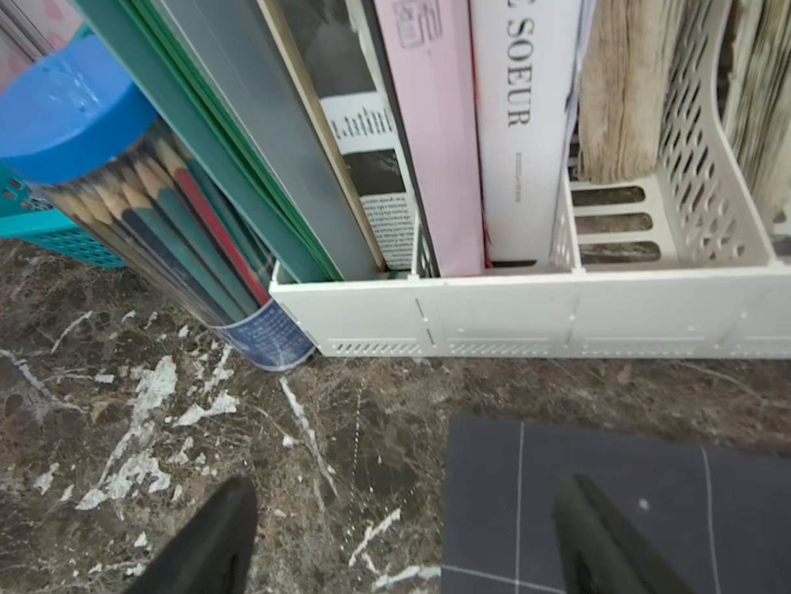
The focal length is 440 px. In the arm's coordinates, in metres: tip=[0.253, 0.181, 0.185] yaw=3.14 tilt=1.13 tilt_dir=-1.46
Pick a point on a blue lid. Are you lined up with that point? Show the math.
Blue lid: at (70, 116)
Where the gripper would land if it went straight down: (476, 565)
Error right in the picture ≈ -0.113 m
Error up in the picture ≈ 0.113 m
Picture right, in the arm's axes = (cos(yaw), sin(yaw)) = (cos(3.14), sin(3.14)) = (-1.000, 0.002)
Picture up, in the arm's axes = (-sin(yaw), cos(yaw)) = (-0.002, -1.000)
Move = error right · picture right + error up · picture up = -0.113 · (-1.000, 0.002) + 0.113 · (-0.002, -1.000) = (0.113, -0.113) m
New position = tip + move = (0.253, 0.181) + (0.113, -0.113) = (0.366, 0.068) m
Distance to move = √(0.113² + (-0.113)²) = 0.160 m
Lined up (within 0.02 m)? 0.160 ≥ 0.02, so no
